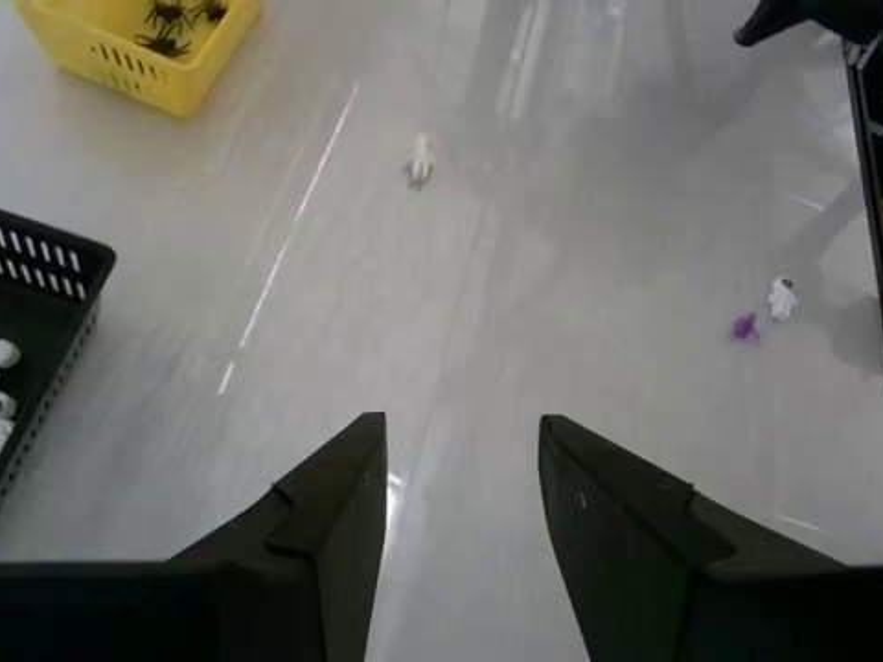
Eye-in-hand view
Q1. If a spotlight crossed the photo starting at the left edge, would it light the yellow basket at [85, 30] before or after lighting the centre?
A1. before

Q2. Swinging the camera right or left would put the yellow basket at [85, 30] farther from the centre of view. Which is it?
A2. right

